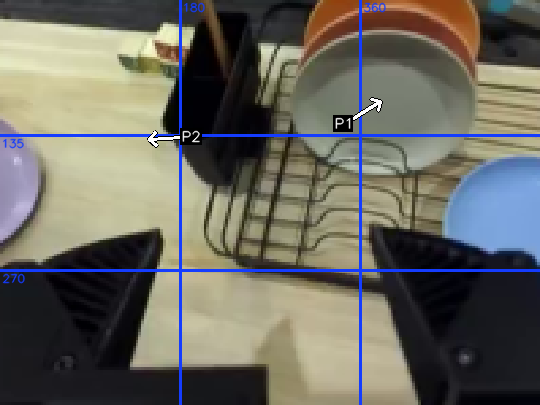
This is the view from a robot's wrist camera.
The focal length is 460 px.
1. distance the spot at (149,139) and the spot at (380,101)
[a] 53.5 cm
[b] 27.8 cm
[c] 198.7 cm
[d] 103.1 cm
b
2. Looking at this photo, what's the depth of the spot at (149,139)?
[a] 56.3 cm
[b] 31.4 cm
a
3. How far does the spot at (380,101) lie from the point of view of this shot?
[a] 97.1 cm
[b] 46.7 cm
b
